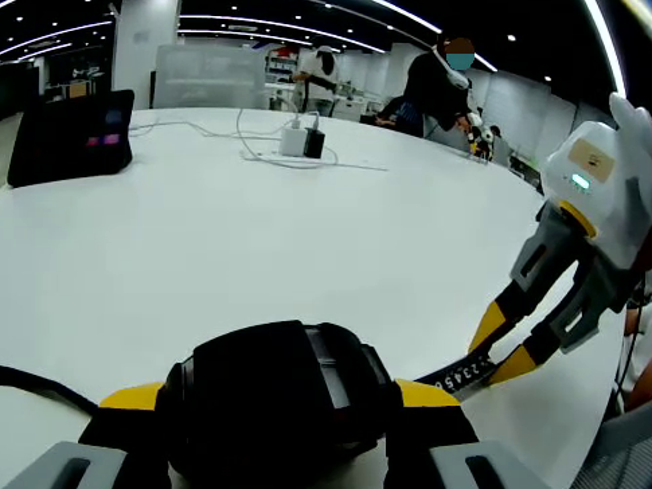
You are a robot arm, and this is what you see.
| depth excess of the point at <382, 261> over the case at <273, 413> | 230 millimetres |
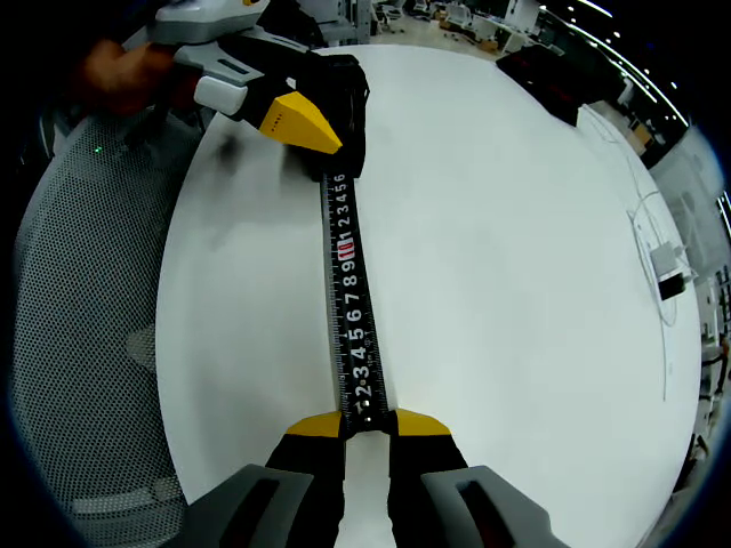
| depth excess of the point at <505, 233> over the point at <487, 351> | 24 millimetres |
